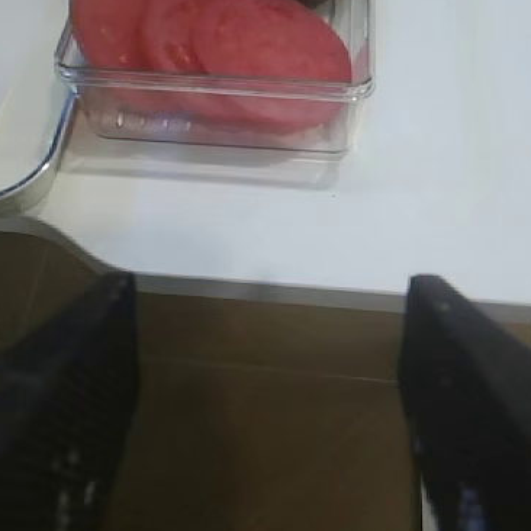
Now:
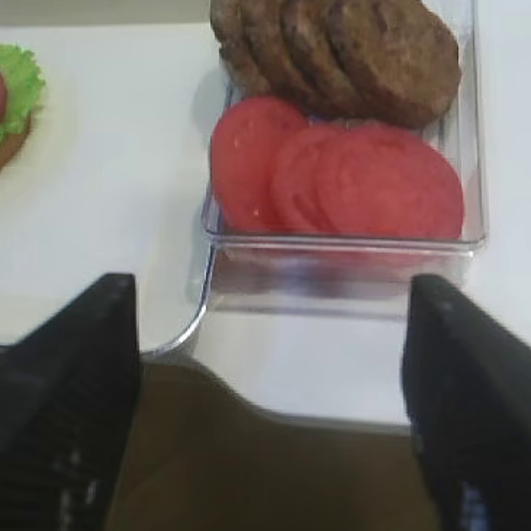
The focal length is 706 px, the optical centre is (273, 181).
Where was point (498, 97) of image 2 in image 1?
out of view
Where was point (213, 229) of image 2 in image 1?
[69, 65]
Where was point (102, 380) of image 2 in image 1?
on the gripper
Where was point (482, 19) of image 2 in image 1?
out of view
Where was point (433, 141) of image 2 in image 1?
[323, 17]
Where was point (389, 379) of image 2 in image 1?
[261, 243]
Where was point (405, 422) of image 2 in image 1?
[275, 285]
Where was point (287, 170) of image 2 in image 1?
[162, 18]
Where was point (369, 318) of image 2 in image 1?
[243, 184]
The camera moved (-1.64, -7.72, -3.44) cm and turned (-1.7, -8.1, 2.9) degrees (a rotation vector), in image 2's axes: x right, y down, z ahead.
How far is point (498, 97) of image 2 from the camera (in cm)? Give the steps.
Match in image 1: out of view, so can't triangulate
Depth ≈ 41.7 cm
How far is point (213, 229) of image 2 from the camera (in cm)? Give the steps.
Match in image 1: (69, 65)
Lens distortion: small
With the camera's turn undone = (69, 65) rotated by (1.7, 8.1, -2.9) degrees = (167, 55)
Disparity in y = 55 - 229 = -174 px
Pixels from centre = 55 - 181 = -126 px
Depth = (focal length * move down - pixels from centre * move ahead) / disparity = (706 * (-7.72) - (-126) * (-3.44)) / (-174) = (-5450.32 - 433.44) / (-174) = -5883.76 / (-174) = 33.8 cm
